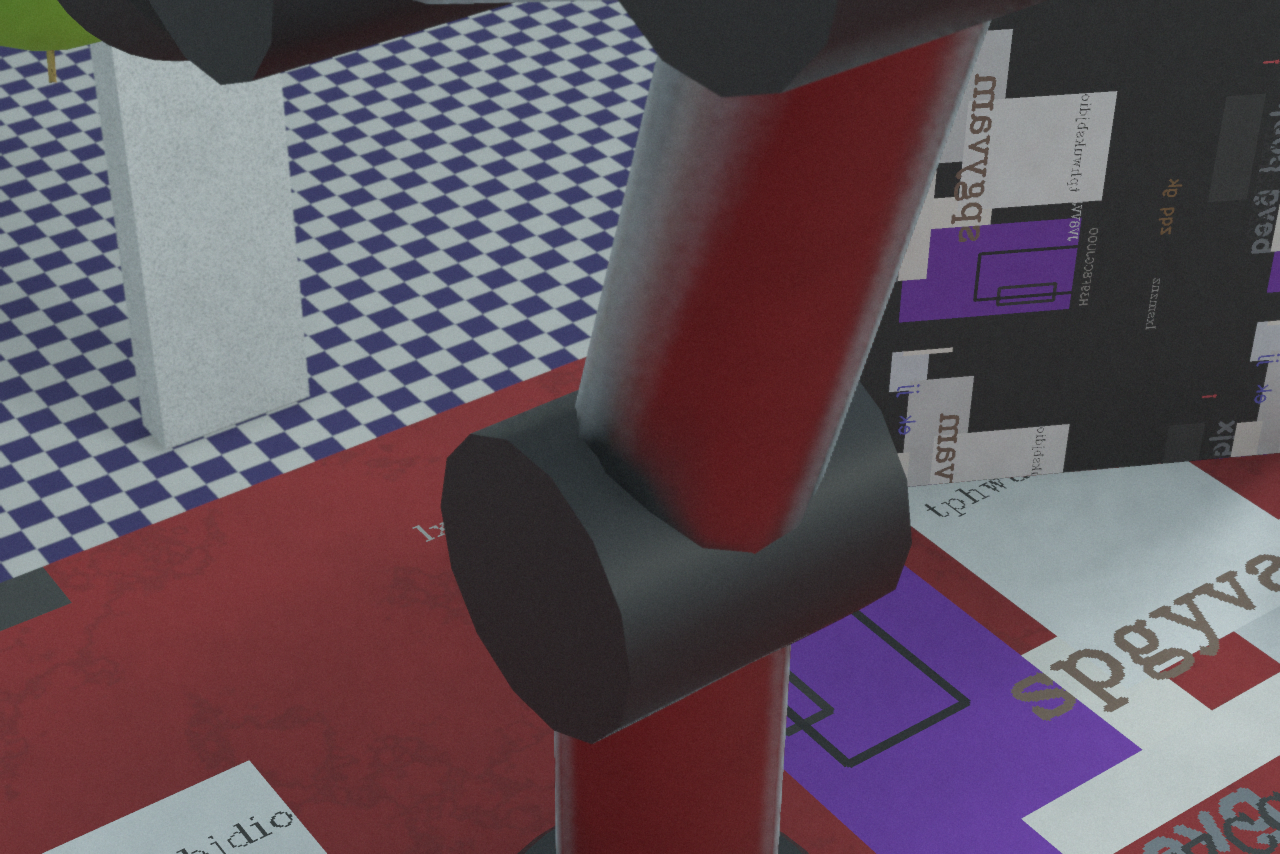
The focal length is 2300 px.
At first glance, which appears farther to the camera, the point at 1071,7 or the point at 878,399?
the point at 878,399

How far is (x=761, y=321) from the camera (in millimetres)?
435

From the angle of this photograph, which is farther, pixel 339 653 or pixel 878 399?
pixel 878 399

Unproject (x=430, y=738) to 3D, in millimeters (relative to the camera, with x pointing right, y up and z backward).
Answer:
(-64, -95, -705)

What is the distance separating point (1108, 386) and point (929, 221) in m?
0.100

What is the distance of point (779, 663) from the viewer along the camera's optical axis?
0.531 m

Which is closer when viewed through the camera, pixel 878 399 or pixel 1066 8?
pixel 1066 8

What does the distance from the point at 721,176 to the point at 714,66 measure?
0.037m

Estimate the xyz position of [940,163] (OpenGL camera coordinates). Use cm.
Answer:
(9.6, 8.4, -73.7)

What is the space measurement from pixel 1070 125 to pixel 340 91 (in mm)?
2284

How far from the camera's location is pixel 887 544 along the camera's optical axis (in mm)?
516

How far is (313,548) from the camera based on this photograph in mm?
781

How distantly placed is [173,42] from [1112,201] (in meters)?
0.332

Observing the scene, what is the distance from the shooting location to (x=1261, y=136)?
0.751 metres

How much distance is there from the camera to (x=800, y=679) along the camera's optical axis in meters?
0.729

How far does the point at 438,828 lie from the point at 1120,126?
30.9cm

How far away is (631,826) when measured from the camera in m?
0.544

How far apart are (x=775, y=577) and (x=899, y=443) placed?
12.16 inches

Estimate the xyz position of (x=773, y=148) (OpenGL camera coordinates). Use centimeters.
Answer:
(2.3, 4.9, -40.5)

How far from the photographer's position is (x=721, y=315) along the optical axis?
436 mm

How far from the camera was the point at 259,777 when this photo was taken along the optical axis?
69.1cm
